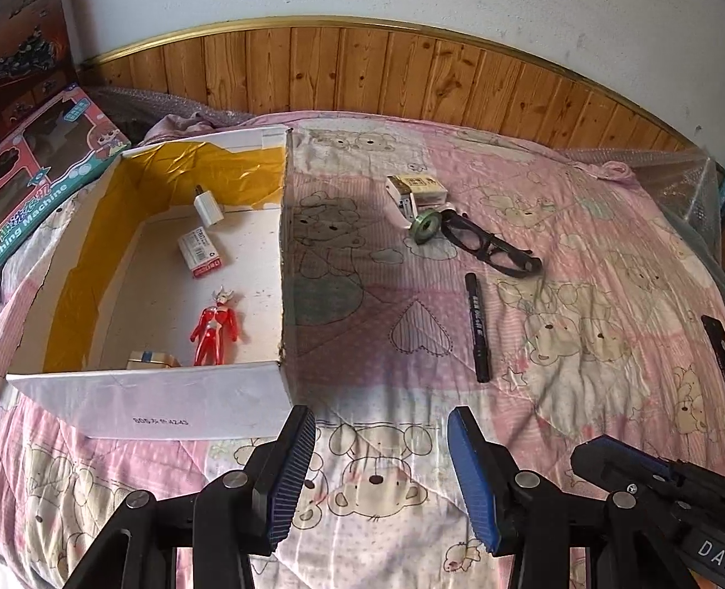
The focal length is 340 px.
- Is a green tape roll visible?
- yes
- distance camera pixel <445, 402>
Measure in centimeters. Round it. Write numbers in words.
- twenty-nine centimetres
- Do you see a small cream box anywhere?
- yes
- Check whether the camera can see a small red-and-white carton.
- yes
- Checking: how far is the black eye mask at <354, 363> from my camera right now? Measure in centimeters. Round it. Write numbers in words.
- not found
